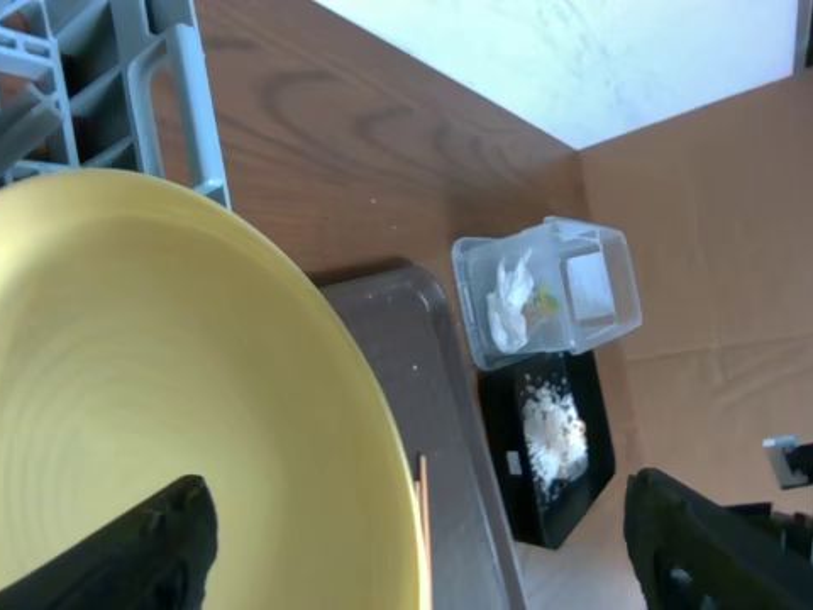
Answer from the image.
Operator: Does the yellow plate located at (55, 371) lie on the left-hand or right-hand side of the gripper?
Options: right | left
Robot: left
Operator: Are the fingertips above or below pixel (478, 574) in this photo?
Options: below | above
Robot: above
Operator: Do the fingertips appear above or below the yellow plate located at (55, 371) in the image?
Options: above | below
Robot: below
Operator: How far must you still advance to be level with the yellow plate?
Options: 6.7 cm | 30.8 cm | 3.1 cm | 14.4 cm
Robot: 6.7 cm
